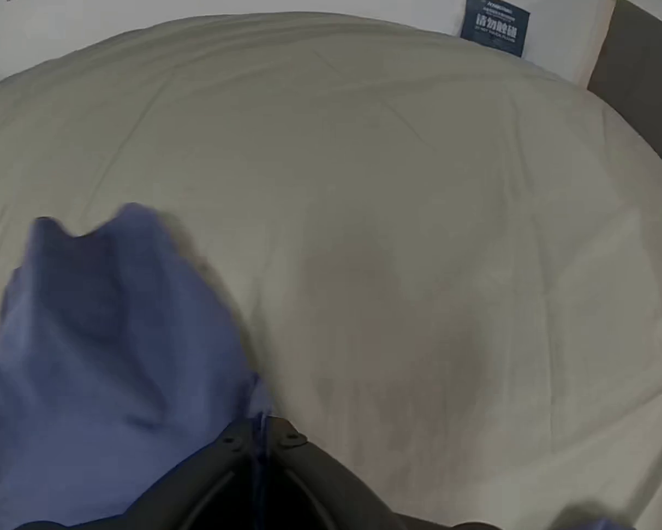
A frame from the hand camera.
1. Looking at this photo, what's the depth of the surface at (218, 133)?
Maybe 17.3cm.
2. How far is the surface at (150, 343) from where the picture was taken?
Its depth is about 10.7cm.
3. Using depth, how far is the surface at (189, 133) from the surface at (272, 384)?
I get 15.8cm.
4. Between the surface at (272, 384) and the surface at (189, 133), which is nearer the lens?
The surface at (272, 384) is nearer the lens.
